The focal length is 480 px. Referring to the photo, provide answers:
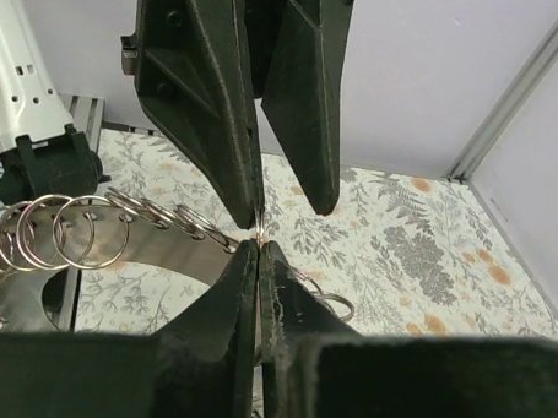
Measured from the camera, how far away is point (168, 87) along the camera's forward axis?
0.186m

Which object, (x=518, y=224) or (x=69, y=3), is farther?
(x=518, y=224)

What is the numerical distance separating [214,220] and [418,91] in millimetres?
464

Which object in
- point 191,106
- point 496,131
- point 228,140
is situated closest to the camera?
point 228,140

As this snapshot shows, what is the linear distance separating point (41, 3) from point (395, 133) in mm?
645

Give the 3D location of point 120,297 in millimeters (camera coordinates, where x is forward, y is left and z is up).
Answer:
(532, 176, -98)

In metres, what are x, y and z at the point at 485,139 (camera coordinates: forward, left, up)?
(0.960, -0.409, 0.139)

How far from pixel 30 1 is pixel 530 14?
788 mm

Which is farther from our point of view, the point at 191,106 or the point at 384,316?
the point at 384,316

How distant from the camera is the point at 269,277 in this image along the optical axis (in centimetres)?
11.1

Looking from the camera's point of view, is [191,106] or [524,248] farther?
[524,248]

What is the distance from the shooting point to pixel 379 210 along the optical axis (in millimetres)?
813

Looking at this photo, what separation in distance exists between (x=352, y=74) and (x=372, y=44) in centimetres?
5.9

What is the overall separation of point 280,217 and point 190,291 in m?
0.200

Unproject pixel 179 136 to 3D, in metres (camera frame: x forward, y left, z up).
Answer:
(0.184, 0.038, 0.028)

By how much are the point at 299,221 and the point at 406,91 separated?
1.113 ft

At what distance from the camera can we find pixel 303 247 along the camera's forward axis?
68.7 centimetres

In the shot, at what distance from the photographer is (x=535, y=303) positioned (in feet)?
2.531

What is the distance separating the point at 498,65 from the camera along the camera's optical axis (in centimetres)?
86.5

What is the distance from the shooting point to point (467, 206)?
91.3cm

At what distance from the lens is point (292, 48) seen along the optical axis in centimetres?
17.6

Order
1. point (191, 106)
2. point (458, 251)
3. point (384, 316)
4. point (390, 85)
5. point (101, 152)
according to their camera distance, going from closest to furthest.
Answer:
point (191, 106)
point (384, 316)
point (101, 152)
point (458, 251)
point (390, 85)

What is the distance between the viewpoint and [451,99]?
902mm
